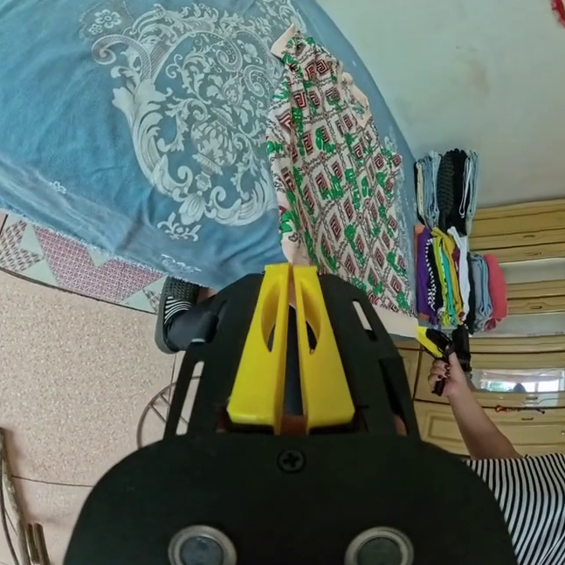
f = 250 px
Which is nearer in depth, the point at (x=423, y=260) or the point at (x=216, y=114)? point at (x=216, y=114)
Which is nearer in depth, the point at (x=272, y=219) or the point at (x=431, y=408)? point at (x=272, y=219)
Which is nearer in depth, the point at (x=182, y=329) or the point at (x=258, y=201)? point at (x=258, y=201)
I want to know how far the point at (x=90, y=166) is from the camera. Use centimeters. Round it. Digits only. 16
Using depth, how far is the point at (x=258, y=201) from the point at (x=90, y=166), in centimeters? Round it. Digits only. 19
Work out how far the point at (x=272, y=219) is from the point at (x=423, y=260). Use centimeters. Round it. Digits only. 80
